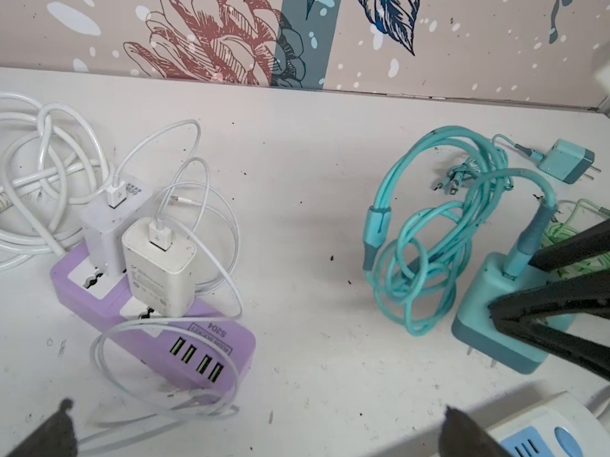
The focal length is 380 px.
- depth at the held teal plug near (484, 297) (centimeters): 18.6
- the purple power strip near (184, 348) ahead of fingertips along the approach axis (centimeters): 12.8
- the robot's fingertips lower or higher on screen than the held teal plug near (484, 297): lower
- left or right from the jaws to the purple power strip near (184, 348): left
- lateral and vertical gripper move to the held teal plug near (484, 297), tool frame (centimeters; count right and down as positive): [11.4, 3.1]
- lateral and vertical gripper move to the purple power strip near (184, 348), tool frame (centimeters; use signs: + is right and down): [-4.8, 10.5]
